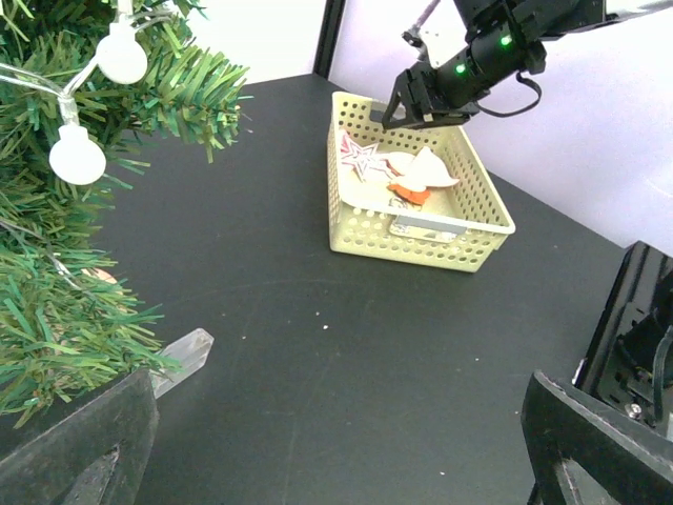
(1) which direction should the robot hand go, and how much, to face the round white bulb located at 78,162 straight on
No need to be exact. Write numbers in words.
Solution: three inches left, two inches up
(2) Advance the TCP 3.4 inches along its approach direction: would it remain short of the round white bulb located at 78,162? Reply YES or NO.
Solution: NO
